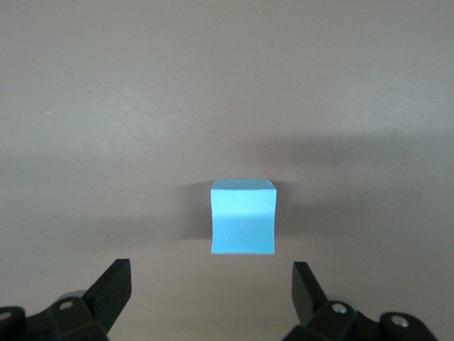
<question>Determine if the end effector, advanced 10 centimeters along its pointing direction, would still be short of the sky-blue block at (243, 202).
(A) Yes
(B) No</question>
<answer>(B) No</answer>
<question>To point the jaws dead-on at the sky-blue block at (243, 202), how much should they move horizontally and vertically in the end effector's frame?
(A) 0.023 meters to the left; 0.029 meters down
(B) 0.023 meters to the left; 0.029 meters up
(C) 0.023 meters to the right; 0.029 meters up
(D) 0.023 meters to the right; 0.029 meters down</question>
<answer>(C) 0.023 meters to the right; 0.029 meters up</answer>
